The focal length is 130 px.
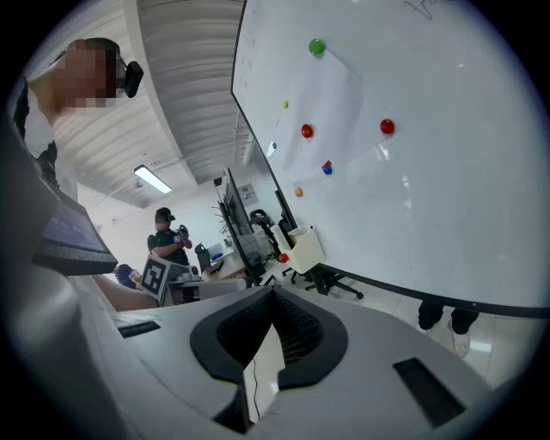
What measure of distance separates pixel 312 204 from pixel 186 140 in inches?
97.48

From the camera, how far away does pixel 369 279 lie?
0.246 meters

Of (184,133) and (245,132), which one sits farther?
(245,132)

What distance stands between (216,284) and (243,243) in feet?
6.332

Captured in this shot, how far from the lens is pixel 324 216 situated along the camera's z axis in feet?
1.050

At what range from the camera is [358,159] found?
0.181 metres

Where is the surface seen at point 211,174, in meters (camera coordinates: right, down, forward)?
(-1.701, -1.188, 3.139)

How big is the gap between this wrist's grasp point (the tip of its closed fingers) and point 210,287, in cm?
11.4

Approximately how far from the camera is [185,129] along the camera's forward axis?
1516mm

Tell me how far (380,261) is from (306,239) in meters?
0.196

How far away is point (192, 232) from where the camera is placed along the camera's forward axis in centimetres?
278.2

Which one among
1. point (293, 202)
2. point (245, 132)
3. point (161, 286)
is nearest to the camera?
point (161, 286)

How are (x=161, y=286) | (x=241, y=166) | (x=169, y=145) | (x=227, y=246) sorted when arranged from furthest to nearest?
1. (x=241, y=166)
2. (x=227, y=246)
3. (x=169, y=145)
4. (x=161, y=286)

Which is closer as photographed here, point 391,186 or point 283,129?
point 391,186

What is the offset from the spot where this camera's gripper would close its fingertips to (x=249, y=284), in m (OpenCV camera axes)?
(-0.033, 0.044, 0.073)

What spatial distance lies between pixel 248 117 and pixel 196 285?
23.17 inches

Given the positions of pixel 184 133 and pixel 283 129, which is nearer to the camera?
pixel 283 129

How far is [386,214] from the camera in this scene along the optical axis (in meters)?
0.174

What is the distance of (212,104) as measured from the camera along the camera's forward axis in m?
1.389

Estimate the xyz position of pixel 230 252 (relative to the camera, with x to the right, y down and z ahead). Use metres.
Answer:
(-0.950, 0.695, 2.594)

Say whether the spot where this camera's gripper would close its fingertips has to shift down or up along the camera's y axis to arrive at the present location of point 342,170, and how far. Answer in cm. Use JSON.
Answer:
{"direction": "up", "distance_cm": 14.3}

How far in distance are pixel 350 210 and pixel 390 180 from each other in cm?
10.0

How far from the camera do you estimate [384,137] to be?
5.13 inches

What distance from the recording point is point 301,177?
0.341 meters

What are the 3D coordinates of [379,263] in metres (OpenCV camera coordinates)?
(0.204, 0.088, 0.211)

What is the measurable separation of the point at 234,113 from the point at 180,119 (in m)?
0.848

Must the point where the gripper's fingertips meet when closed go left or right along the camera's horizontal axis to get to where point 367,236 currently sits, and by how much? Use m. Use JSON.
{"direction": "right", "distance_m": 0.184}
